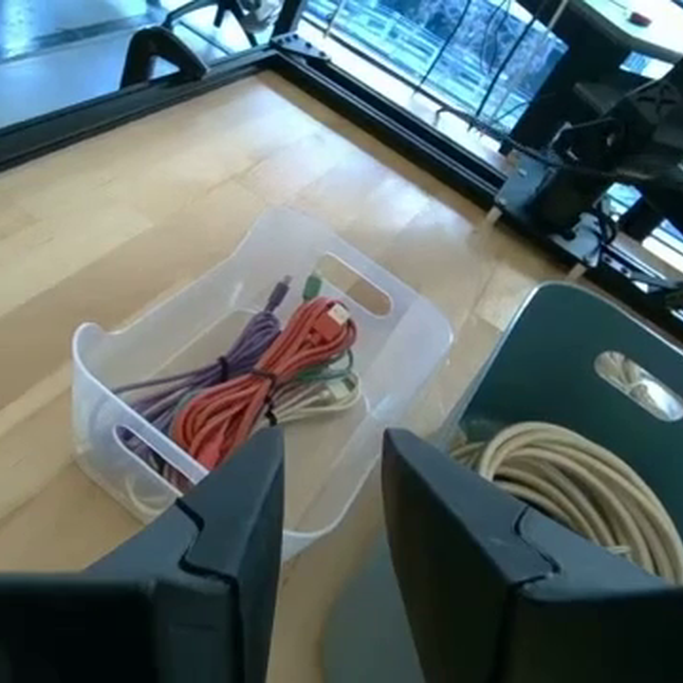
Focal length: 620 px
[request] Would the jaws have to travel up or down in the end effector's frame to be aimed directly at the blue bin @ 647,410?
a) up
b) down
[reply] b
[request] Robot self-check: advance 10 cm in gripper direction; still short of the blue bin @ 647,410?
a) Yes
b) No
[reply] a
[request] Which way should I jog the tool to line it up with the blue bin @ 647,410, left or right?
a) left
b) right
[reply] b
